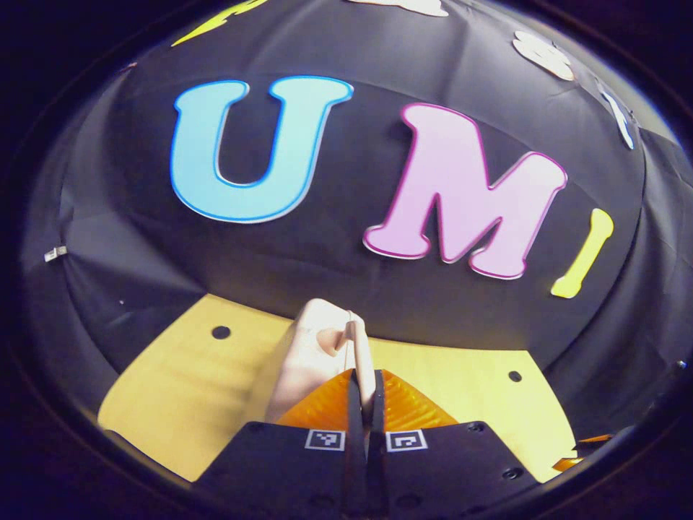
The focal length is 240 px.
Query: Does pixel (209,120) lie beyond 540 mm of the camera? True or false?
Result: False.
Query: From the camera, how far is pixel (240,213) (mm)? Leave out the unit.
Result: 377
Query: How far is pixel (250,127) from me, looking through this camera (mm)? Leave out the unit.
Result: 316
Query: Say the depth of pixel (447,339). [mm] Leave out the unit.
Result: 533
